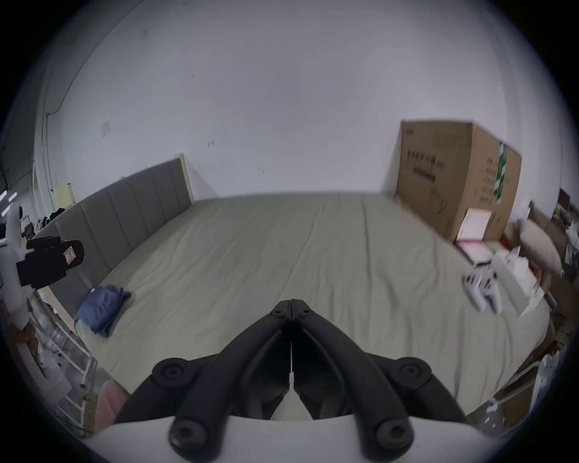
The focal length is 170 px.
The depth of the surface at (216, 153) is 103cm.
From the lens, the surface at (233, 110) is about 87cm away.
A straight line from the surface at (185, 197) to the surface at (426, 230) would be 147cm long.
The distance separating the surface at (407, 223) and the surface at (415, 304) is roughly 46cm.
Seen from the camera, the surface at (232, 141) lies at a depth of 98cm.
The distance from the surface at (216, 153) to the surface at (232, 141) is 15cm.
